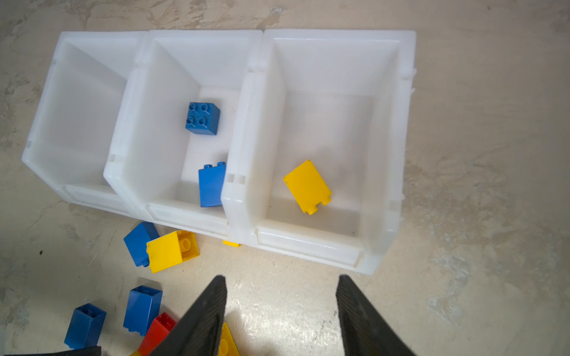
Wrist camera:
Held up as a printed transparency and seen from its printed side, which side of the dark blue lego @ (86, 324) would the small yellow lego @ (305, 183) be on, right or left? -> right
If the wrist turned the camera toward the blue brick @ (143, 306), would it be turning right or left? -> left
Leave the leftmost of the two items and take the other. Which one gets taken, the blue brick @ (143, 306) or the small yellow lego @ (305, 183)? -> the small yellow lego
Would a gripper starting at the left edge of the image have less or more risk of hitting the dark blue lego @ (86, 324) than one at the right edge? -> more
